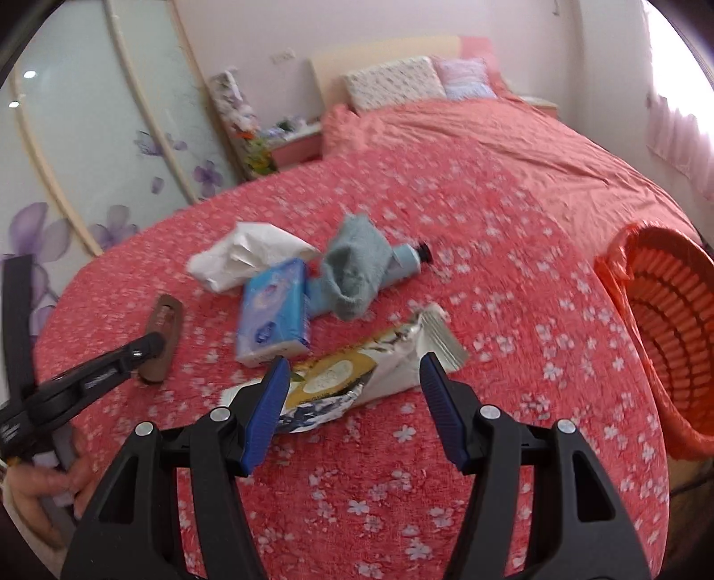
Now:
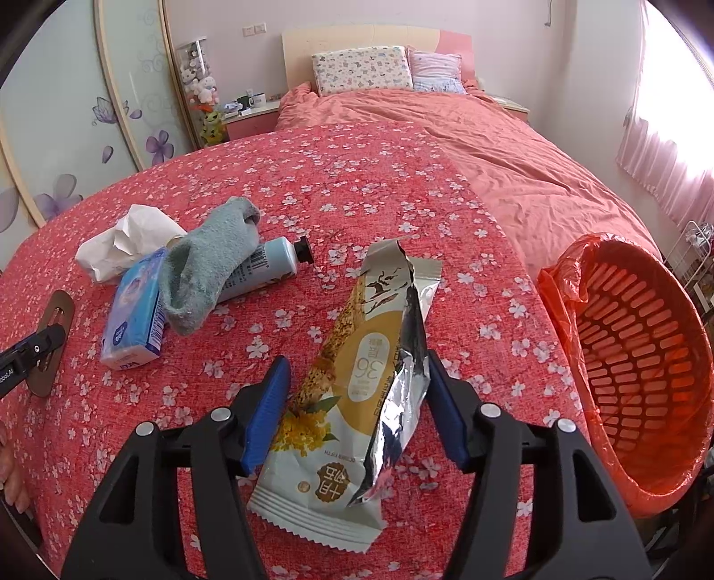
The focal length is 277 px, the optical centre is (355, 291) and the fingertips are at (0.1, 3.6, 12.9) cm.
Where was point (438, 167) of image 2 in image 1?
[502, 179]
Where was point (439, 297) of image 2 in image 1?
[528, 282]
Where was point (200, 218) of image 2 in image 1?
[308, 234]
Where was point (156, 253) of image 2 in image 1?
[288, 262]
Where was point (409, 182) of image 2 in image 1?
[483, 193]
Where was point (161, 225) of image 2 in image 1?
[284, 239]
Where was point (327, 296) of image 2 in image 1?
[447, 287]
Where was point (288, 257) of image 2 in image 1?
[415, 259]
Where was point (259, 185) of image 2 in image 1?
[356, 204]
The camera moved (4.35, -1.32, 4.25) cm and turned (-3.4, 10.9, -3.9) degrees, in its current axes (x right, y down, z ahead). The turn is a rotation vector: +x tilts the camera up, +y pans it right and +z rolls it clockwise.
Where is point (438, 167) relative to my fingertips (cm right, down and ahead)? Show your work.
Match in image 1: (502, 179)
Lens distortion: too large to triangulate
Depth ≈ 24.3 cm
Right of the camera ≈ 8.1 cm
Down from the camera ≈ -12.2 cm
From the fingertips = (right, down, depth) − fingertips = (8.1, -12.2, 24.3) − (0.1, 3.6, 12.9) = (8.0, -15.8, 11.4) cm
Would the fingertips close on that exact spot? no
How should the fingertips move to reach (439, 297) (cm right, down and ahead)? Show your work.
Match in image 1: (528, 282)
Lens distortion: too large to triangulate
Depth ≈ 14.7 cm
Right of the camera = (x − centre x) × depth / focal length = (439 − 355) × 14.7 / 277 = 4.5 cm
Down from the camera = (y − centre y) × depth / focal length = (297 − 291) × 14.7 / 277 = 0.3 cm
From the fingertips = (right, down, depth) − fingertips = (4.5, 0.3, 14.7) − (0.1, 3.6, 12.9) = (4.4, -3.3, 1.8) cm
Would the fingertips close on that exact spot? no
